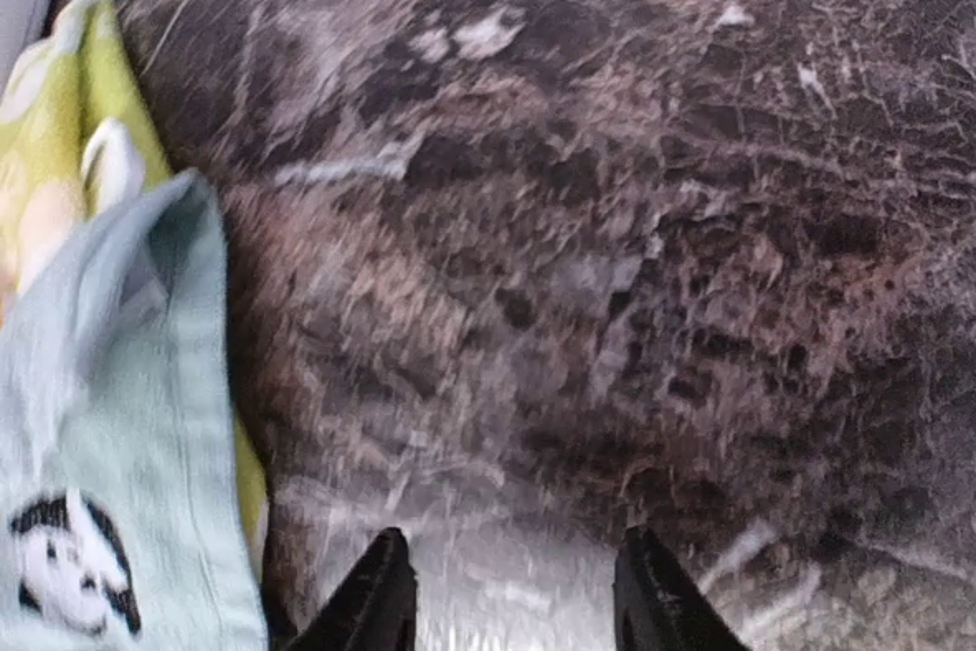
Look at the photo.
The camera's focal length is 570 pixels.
(1) Q: in the gripper's own frame, how should the end effector translate to align with the mint towel at 123,542 (inches)? Use signs: + is right and up.
Solution: (-4.3, -1.3)
(2) Advance the TCP 1 inch along its approach direction: would it remain short of the mint towel at 123,542?
Solution: no
